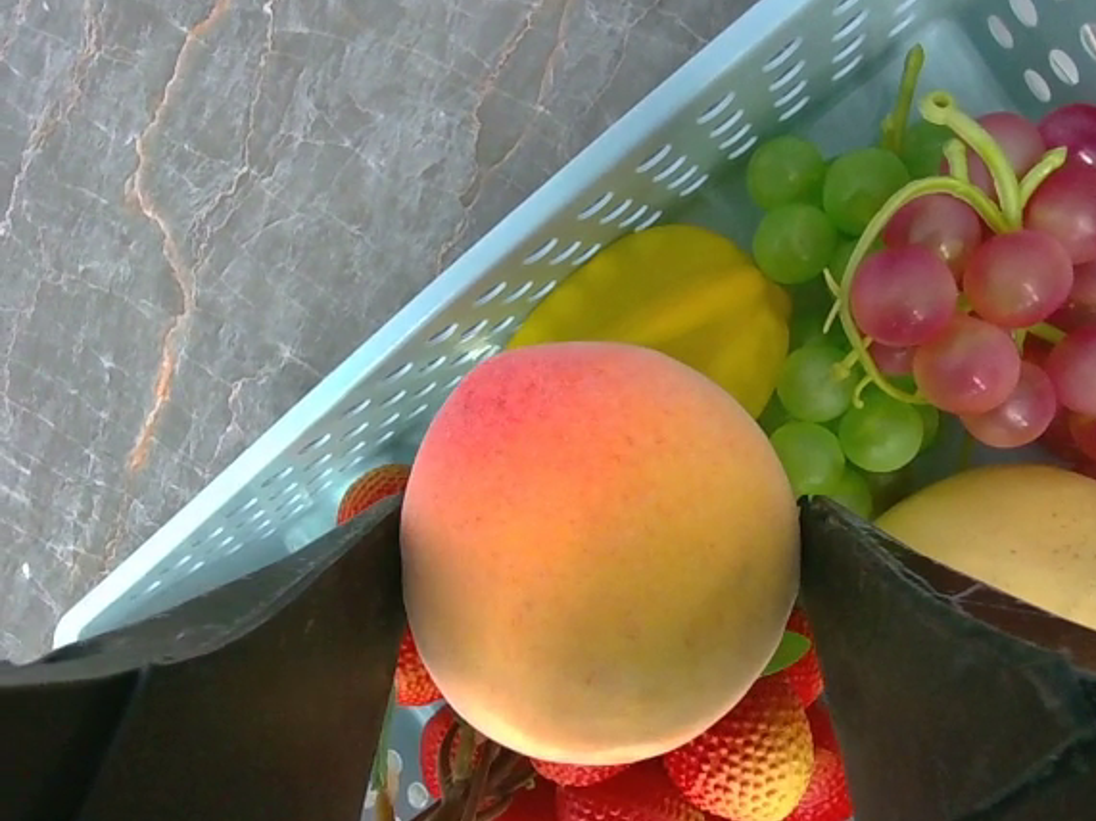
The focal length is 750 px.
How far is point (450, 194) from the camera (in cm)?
23.1
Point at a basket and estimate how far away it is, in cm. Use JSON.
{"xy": [1025, 35], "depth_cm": 15.6}
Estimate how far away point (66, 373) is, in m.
0.28
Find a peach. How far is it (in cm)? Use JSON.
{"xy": [599, 515], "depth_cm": 10.9}
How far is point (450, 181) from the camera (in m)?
0.23
